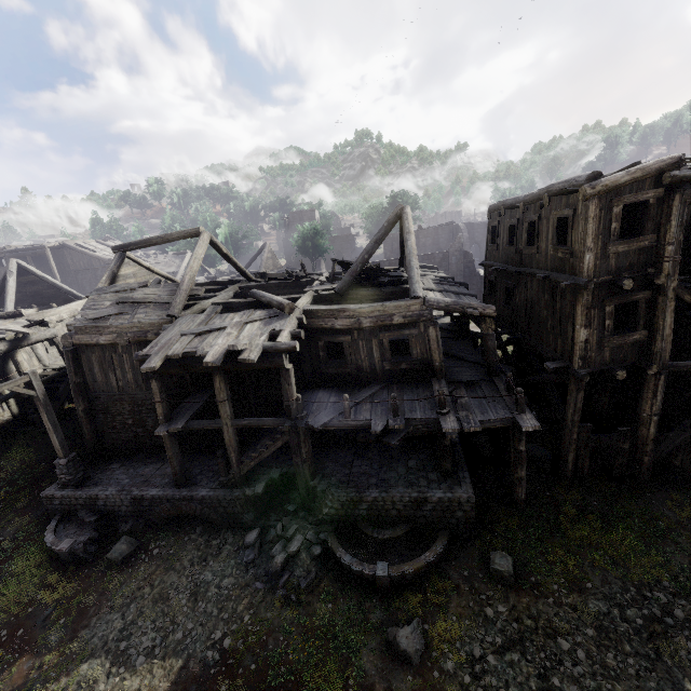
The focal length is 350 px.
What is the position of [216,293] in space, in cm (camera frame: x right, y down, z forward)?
(-658, -267, 1762)

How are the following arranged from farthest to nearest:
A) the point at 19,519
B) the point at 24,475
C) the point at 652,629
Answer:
the point at 24,475
the point at 19,519
the point at 652,629

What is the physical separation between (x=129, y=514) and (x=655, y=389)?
18.6 metres

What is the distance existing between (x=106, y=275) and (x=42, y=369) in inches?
352

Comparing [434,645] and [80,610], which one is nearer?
[434,645]

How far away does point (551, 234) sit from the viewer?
11961 mm

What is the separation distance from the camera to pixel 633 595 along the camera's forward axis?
355 inches

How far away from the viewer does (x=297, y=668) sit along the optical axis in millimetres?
8625

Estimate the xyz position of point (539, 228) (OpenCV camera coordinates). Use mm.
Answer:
(7200, -4352, 12836)

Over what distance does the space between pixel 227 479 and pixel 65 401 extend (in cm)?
1564

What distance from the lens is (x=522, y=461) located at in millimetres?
10734

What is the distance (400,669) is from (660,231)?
535 inches

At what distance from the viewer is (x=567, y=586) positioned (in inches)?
369

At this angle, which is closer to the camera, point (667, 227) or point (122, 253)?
point (667, 227)

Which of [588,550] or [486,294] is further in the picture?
[486,294]

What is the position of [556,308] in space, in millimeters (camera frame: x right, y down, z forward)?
(7307, -1290, 11961)

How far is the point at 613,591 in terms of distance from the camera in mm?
9148

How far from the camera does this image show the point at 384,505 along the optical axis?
10914 mm

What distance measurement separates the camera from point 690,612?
337 inches

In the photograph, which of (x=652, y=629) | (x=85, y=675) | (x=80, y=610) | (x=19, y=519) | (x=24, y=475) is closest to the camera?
(x=652, y=629)

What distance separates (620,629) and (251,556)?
10.1m

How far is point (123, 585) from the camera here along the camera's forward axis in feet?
36.1

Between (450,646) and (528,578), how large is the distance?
2894 mm
